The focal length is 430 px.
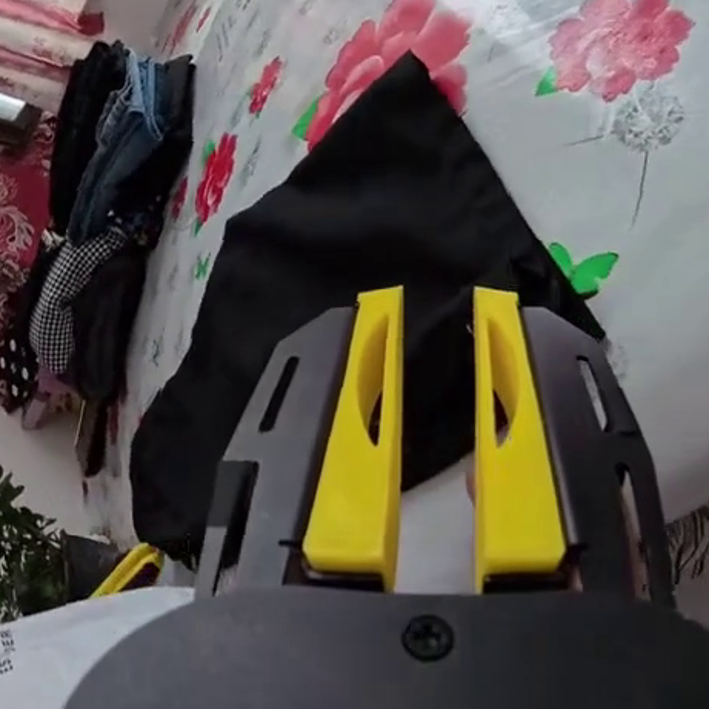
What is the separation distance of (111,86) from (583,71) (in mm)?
733

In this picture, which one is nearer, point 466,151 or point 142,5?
point 466,151

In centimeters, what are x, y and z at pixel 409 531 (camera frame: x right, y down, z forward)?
(2.9, 10.1, 23.5)

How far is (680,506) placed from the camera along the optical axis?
14.1cm

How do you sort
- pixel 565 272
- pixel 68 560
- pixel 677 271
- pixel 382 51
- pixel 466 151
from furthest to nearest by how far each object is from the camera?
1. pixel 68 560
2. pixel 382 51
3. pixel 466 151
4. pixel 565 272
5. pixel 677 271

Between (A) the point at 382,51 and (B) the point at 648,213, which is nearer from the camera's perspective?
(B) the point at 648,213

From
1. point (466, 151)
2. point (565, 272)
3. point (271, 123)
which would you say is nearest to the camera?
point (565, 272)

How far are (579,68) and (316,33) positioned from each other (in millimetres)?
325

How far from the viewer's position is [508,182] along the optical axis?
0.19 metres

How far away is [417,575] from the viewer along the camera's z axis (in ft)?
0.76

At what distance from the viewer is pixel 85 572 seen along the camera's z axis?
30.93 inches

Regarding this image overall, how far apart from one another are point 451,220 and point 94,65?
0.75m

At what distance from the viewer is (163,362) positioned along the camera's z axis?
0.64 meters

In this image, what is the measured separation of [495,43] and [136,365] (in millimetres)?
815

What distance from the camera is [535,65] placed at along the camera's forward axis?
179 millimetres

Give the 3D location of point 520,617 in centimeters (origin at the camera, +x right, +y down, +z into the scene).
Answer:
(2.0, 3.5, 4.8)

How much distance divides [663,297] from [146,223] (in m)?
0.86

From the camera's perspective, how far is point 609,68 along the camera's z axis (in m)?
0.15

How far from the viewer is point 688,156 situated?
12.4 centimetres

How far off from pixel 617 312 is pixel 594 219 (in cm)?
4.2

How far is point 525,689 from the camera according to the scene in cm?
4.1

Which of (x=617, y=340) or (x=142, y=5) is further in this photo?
(x=142, y=5)

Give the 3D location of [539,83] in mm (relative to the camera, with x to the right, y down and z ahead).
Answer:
(91, -137, 178)
